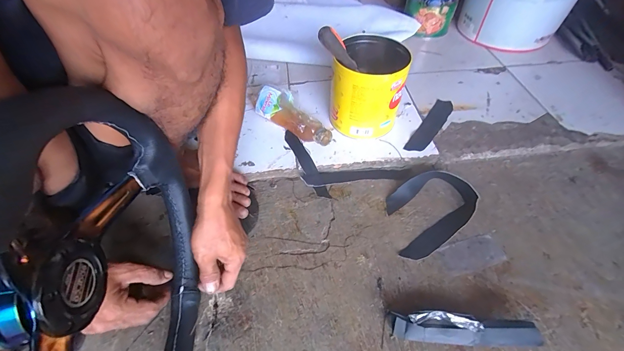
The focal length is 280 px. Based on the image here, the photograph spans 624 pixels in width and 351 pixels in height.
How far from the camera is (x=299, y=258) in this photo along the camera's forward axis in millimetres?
461

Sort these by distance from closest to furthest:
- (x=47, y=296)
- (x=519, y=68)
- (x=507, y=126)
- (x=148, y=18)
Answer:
(x=148, y=18), (x=47, y=296), (x=507, y=126), (x=519, y=68)

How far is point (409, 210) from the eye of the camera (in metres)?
0.519

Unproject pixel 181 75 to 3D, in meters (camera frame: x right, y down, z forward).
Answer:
(-0.101, -0.078, 0.219)

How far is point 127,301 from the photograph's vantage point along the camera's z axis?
35.3cm

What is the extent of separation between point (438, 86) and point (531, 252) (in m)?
0.445

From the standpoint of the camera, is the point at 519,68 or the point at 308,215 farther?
the point at 519,68

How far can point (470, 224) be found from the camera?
19.66 inches

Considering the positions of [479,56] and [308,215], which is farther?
[479,56]

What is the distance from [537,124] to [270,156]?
1.980 feet

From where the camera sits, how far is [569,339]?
1.258ft

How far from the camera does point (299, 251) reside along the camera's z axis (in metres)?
0.468

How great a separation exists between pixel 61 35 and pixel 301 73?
2.013ft

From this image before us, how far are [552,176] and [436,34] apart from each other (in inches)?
20.57

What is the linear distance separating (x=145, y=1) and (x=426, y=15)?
85.4cm

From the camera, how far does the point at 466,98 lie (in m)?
0.690

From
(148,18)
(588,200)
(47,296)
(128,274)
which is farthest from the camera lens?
(588,200)

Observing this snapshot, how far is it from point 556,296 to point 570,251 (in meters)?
0.094

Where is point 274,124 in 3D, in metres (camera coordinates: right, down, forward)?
(-0.084, -0.115, 0.635)

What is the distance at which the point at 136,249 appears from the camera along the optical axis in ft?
1.525

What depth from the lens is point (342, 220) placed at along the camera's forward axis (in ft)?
1.665

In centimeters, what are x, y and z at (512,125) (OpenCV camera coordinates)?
(44.5, -11.1, 62.6)

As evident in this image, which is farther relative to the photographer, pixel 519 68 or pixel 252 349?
pixel 519 68
